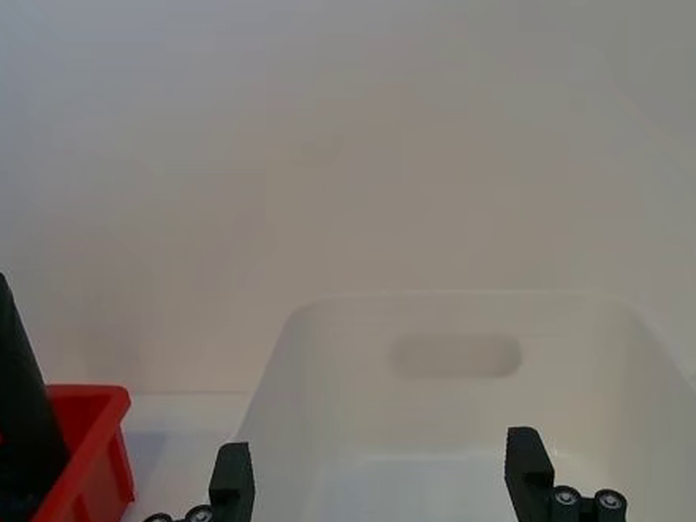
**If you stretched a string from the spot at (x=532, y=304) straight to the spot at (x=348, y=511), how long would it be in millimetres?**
159 mm

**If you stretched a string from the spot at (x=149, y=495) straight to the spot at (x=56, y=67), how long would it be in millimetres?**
276 mm

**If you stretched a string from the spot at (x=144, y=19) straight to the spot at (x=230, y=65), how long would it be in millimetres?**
57 mm

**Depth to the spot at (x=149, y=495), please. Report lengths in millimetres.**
390 mm

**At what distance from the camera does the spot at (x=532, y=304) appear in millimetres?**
348 mm

